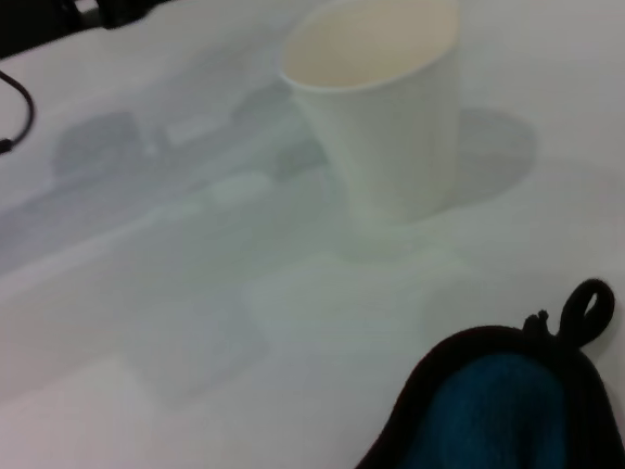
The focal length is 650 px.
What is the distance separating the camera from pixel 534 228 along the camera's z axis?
28.0 centimetres

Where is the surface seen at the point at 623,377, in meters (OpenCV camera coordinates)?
(0.107, 0.049, 0.226)

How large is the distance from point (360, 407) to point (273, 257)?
3.59 inches

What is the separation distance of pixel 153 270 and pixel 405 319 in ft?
0.436

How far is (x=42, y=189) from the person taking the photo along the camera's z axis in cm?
40.6

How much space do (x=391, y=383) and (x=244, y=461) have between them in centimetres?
6.2

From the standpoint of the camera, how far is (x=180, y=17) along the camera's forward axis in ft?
1.661

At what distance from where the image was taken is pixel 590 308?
244 millimetres

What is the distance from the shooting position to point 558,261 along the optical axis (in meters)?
0.266

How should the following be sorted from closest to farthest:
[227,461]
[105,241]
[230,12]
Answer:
[227,461], [105,241], [230,12]

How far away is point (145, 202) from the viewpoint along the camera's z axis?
36.7 cm

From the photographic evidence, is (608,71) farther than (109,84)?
No

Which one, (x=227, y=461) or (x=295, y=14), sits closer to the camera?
(x=227, y=461)

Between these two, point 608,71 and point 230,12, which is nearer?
point 608,71

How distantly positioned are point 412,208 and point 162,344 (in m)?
0.128

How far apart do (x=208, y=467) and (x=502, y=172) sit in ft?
0.597

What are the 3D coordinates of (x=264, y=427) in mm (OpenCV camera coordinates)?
(-18, 74, 254)

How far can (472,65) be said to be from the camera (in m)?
0.366

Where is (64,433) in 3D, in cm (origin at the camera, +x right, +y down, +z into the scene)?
(-10.3, 8.3, 27.8)

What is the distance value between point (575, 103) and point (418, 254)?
11.6cm

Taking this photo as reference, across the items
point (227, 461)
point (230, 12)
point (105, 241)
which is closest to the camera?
point (227, 461)

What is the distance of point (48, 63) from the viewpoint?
0.514 metres

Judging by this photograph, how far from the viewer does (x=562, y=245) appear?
0.270 meters
